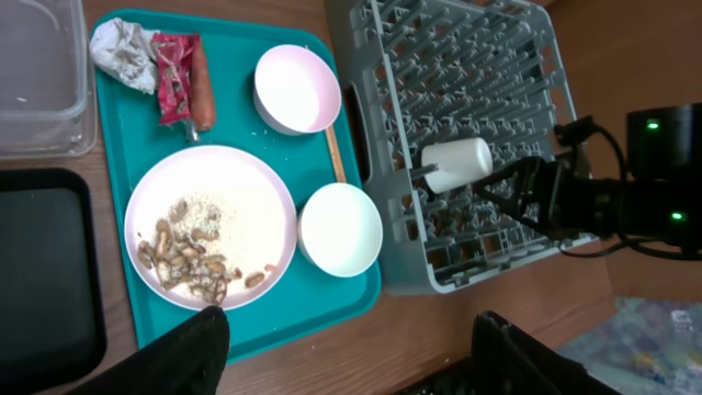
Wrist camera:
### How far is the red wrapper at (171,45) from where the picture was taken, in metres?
0.406 m

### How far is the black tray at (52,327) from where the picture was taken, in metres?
0.326 m

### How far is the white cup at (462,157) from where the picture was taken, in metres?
0.466 m

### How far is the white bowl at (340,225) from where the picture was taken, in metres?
0.481 m

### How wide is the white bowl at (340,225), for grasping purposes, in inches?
4.6 in

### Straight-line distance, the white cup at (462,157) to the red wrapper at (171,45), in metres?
0.377 m

